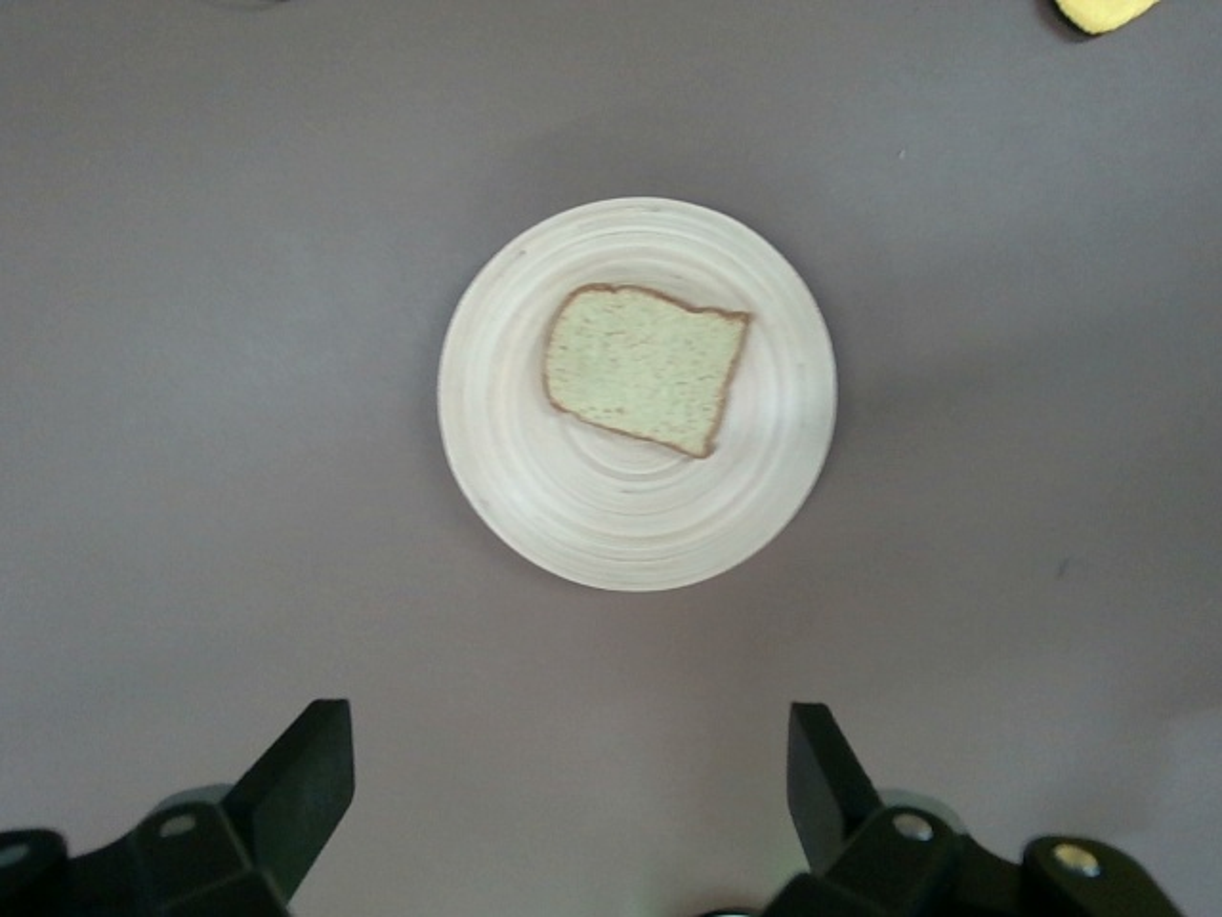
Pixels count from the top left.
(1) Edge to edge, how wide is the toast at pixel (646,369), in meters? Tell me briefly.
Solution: The toast at pixel (646,369) measures 0.143 m across.
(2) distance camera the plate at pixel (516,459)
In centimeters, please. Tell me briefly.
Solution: The camera is separated from the plate at pixel (516,459) by 59.3 cm.
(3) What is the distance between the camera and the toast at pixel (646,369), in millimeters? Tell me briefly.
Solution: The toast at pixel (646,369) sits 570 mm from the camera.
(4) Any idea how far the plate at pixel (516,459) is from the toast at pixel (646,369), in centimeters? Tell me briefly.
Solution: The plate at pixel (516,459) and the toast at pixel (646,369) are 12.6 cm apart.
